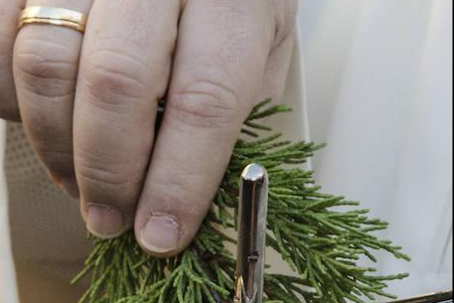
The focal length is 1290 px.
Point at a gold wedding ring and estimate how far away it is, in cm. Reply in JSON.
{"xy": [54, 17], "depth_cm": 39.9}
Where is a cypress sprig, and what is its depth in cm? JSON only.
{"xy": [209, 282], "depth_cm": 40.7}
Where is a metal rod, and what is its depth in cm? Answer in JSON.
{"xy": [249, 276], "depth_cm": 36.6}
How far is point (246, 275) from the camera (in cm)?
36.6
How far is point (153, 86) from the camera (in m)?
0.396
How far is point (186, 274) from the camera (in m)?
0.411
